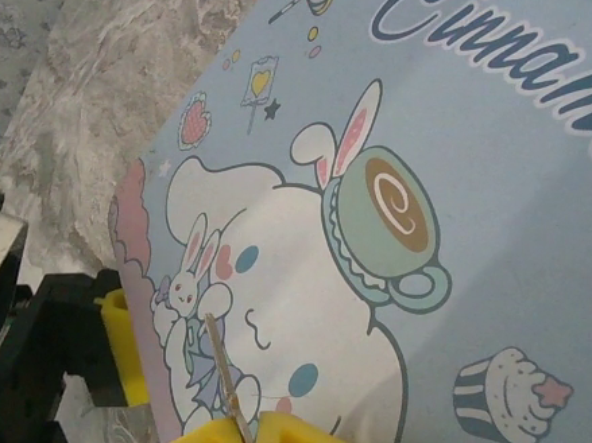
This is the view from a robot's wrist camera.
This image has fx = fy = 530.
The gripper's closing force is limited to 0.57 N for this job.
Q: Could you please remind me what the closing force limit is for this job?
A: The closing force limit is 0.57 N.
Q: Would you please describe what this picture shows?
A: A gripper with yellow tips is over a light blue surface printed with a white long-eared cartoon character, a teacup and a cupcake, with a mottled grey surface beyond it.
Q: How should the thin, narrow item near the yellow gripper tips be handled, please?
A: Please hold it gently and steadily so that it doesn't slip or bend.
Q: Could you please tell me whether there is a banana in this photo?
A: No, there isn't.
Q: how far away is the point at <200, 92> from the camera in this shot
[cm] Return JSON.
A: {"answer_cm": 16.5}
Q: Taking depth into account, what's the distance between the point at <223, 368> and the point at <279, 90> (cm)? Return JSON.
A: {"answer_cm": 7.1}
